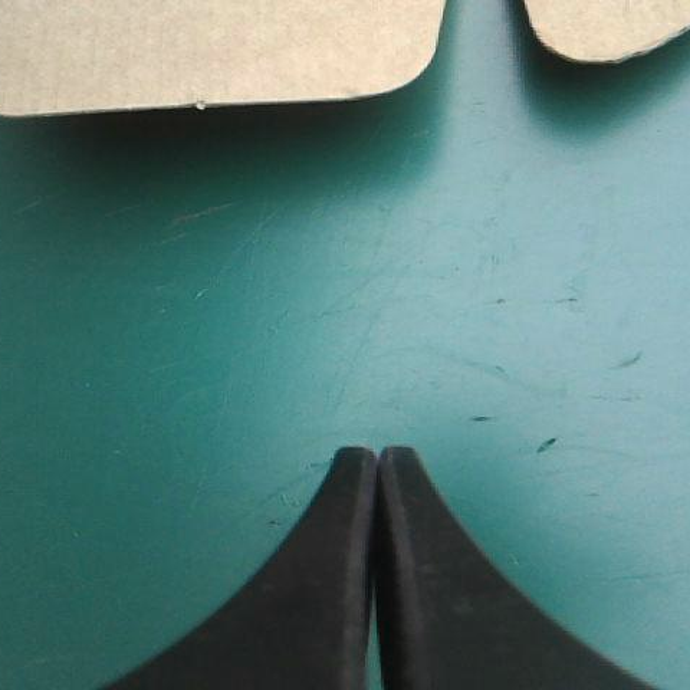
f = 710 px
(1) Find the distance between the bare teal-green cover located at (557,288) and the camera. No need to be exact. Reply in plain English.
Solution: Along the camera's viewing axis, the bare teal-green cover located at (557,288) is 8 inches out.
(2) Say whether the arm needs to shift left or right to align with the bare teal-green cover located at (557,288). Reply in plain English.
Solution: Horizontally, the bare teal-green cover located at (557,288) is offset from the gripper to the right.
